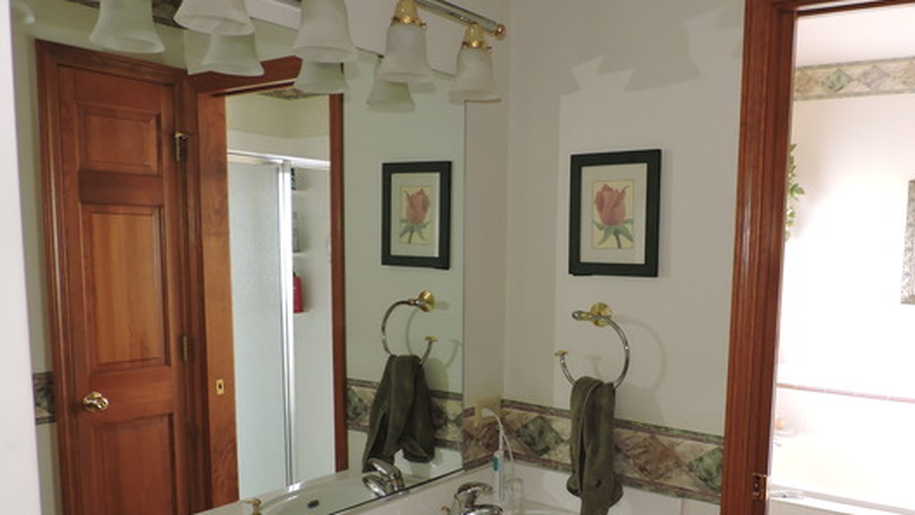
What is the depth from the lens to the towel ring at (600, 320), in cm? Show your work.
Opposite edges: (610, 308), (610, 384)
Actual size across the line of sight ≈ 19.7 cm
Size in the image = 384 − 308 = 76 px
Focal length ≈ 770 px
Depth = focal length × actual size / size in the image = 770 × 19.7 / 76 = 199.6 cm
